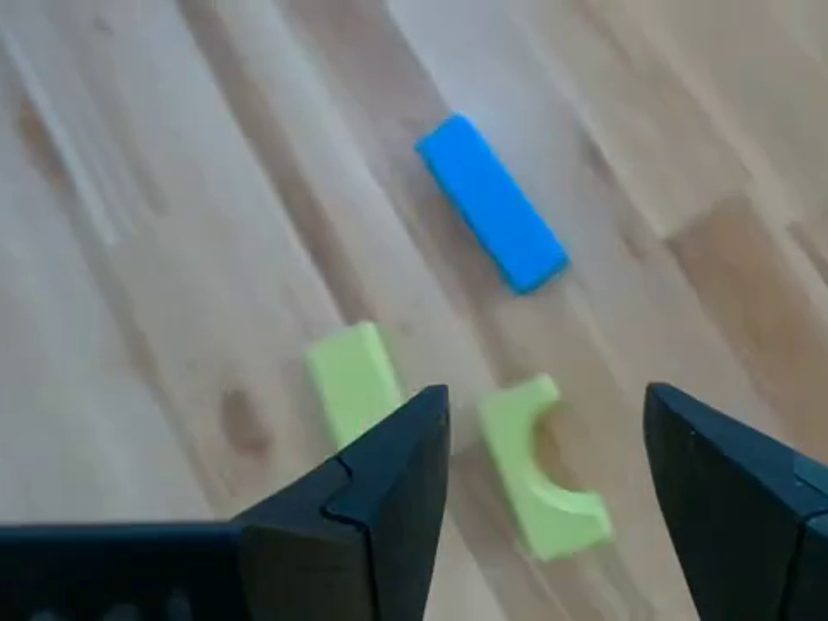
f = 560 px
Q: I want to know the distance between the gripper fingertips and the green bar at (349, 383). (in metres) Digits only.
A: 0.138
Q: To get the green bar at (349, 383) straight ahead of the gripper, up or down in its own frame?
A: down
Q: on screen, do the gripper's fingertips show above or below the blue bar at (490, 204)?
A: below
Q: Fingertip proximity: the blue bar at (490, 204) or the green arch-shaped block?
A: green arch-shaped block
